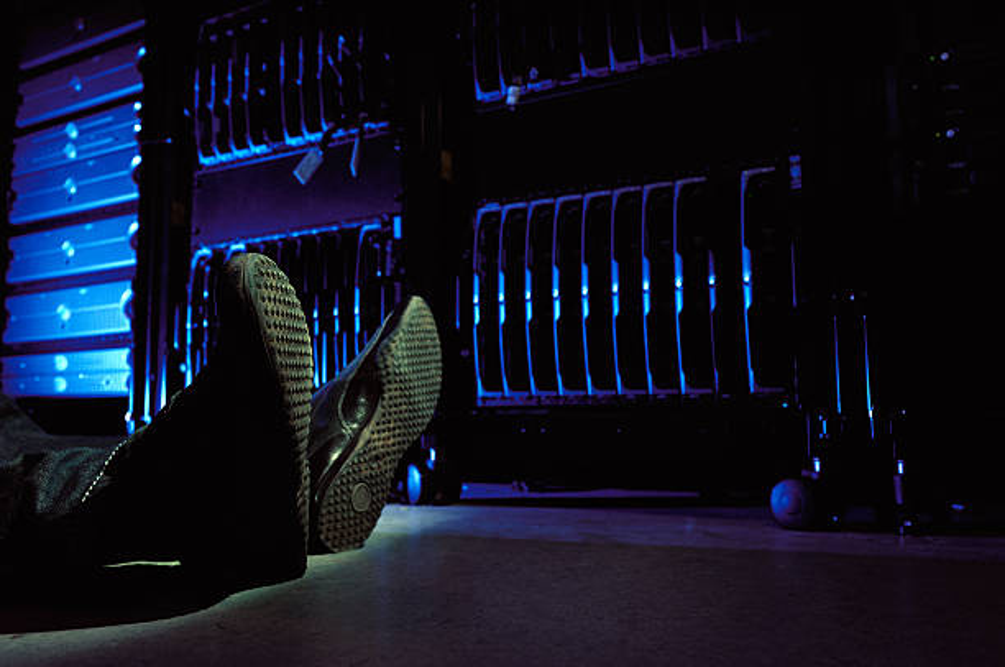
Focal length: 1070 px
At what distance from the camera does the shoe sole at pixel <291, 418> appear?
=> 2.9 feet
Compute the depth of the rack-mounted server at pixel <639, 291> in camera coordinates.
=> 4.9 feet
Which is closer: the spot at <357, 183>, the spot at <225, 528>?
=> the spot at <225, 528>
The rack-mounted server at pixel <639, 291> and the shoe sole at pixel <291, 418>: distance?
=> 2.4 feet
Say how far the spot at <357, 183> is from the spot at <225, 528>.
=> 3.3 feet
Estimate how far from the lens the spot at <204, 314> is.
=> 6.2 feet
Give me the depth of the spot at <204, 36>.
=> 6.5 feet
